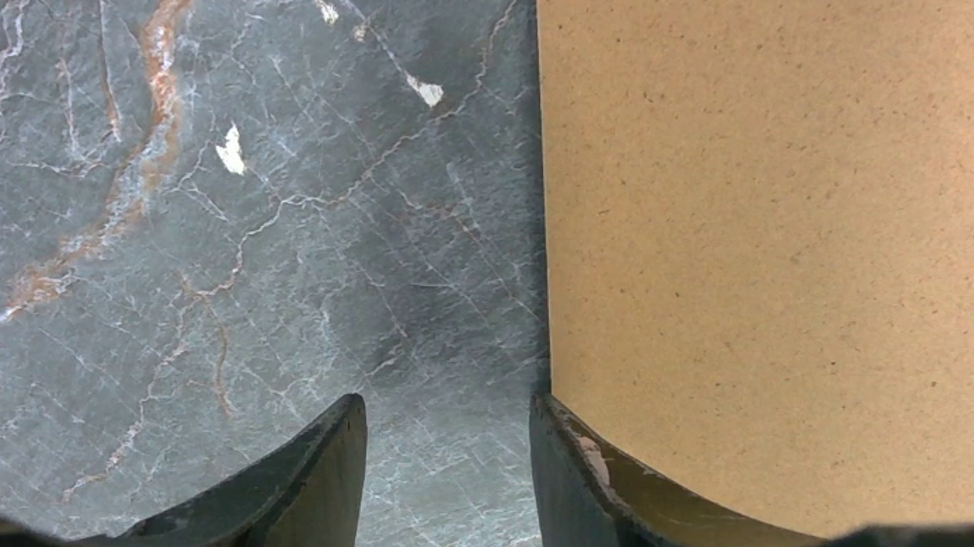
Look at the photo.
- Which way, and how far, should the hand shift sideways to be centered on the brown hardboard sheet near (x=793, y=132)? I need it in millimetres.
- right: 65 millimeters
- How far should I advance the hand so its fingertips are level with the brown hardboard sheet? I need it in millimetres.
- 18 millimeters
